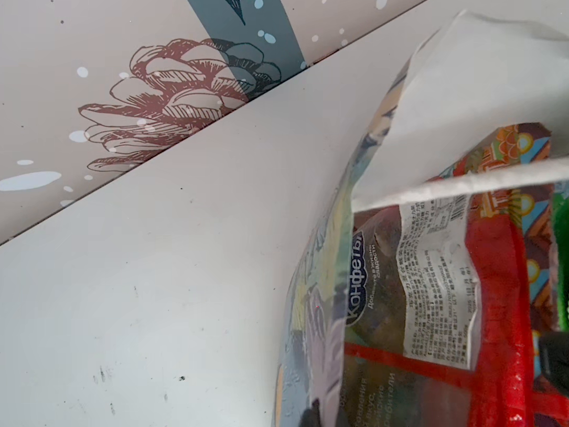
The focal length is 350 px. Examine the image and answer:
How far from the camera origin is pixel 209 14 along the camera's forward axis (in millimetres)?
384

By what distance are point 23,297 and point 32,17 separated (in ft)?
1.030

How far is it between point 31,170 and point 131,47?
198 millimetres

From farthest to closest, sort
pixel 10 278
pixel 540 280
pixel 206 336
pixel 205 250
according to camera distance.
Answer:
pixel 10 278, pixel 205 250, pixel 206 336, pixel 540 280

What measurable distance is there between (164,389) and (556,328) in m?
0.367

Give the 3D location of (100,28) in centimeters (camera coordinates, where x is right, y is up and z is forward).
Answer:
(-17.1, 16.3, 36.0)

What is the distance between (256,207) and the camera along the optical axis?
1.364 feet

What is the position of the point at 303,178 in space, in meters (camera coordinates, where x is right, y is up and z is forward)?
(0.024, 0.038, 0.408)

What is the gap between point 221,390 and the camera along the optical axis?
364 mm

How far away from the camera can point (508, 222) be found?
151mm

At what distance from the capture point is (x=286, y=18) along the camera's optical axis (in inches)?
16.22

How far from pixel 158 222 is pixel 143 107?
129 millimetres

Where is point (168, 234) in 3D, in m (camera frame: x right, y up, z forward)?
(-0.136, -0.025, 0.441)

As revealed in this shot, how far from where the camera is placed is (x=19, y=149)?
43.4cm

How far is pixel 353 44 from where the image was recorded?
1.460ft

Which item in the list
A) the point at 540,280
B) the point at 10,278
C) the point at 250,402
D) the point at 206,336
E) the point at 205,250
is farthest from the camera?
the point at 10,278

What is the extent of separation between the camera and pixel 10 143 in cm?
42.3

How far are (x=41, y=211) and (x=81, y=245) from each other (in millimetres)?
91

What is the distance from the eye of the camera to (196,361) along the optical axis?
1.253 feet

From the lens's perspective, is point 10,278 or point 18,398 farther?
point 10,278

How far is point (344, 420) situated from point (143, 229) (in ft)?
1.369

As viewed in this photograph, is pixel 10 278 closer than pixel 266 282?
No

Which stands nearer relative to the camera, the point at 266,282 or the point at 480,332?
the point at 480,332
